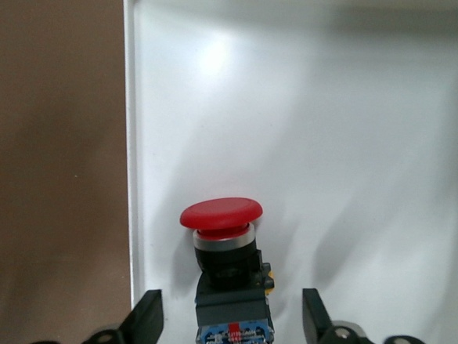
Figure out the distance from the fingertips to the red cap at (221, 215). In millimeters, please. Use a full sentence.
The gap between the jaw tips and the red cap at (221, 215) is about 60mm.
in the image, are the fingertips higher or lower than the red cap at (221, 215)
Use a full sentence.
The fingertips are lower in the image.
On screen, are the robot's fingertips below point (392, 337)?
No.
